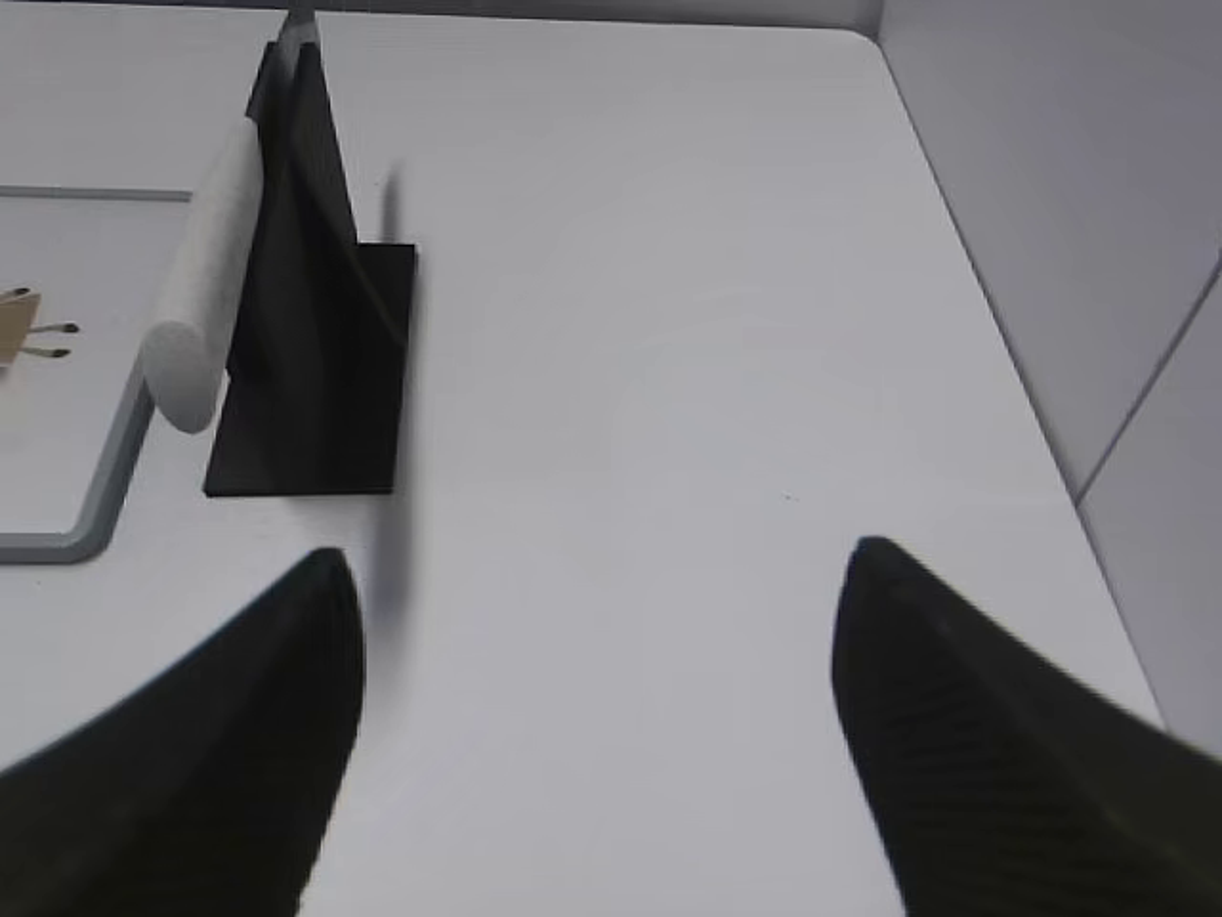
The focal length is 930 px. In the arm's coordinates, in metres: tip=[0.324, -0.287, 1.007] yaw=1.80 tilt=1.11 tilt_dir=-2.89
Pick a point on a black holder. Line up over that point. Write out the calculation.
Black holder: at (319, 335)
Going straight down, the gripper lands: below the image
Offset right in the image ≈ -0.121 m
Offset up in the image ≈ 0.221 m
Image right, in the arm's axes = (cos(yaw), sin(yaw)) = (cos(1.80), sin(1.80)) = (-0.227, 0.974)
Image up, in the arm's axes = (-sin(yaw), cos(yaw)) = (-0.974, -0.227)
Move = offset right × image right + offset up × image up = -0.121 × (-0.227, 0.974) + 0.221 × (-0.974, -0.227) = (-0.188, -0.168) m
Target = tip + move = (0.324, -0.287) + (-0.188, -0.168) = (0.136, -0.455) m
Distance to move = √((-0.188)² + (-0.168)²) = 0.252 m
Already lined up (within 0.02 m)? 0.252 ≥ 0.02, so no
